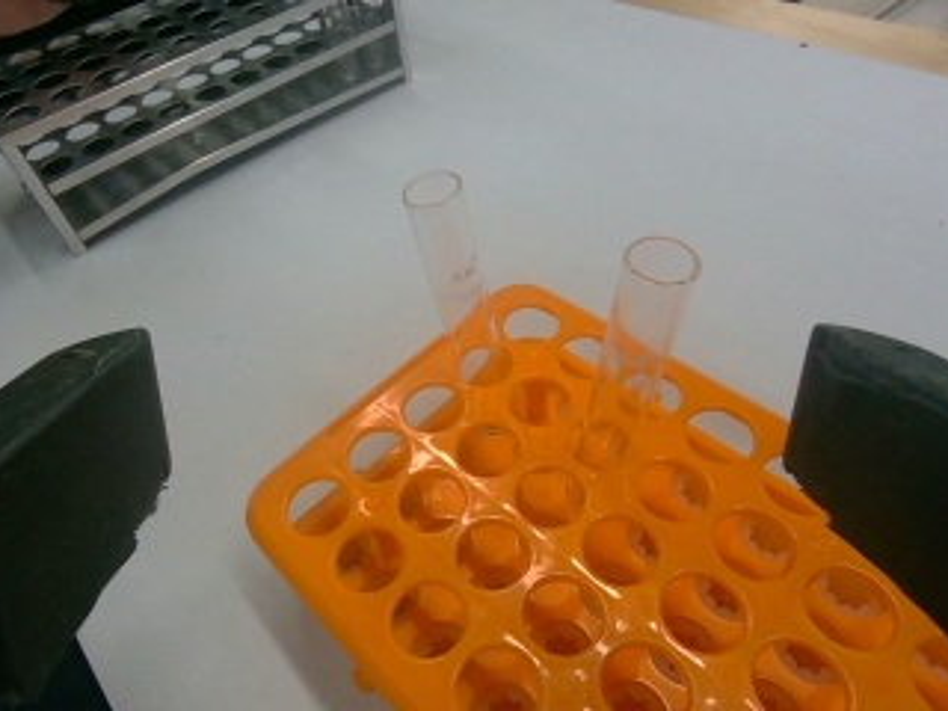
Quick one: is the test tube seen at (x=659, y=262) under 0.025 m wide? True or false?

true

How far are the test tube seen at (x=659, y=262) and the orange rack seen at (x=522, y=582) from each other?

The estimated distance from the orange rack seen at (x=522, y=582) to the test tube seen at (x=659, y=262) is 0.082 m.

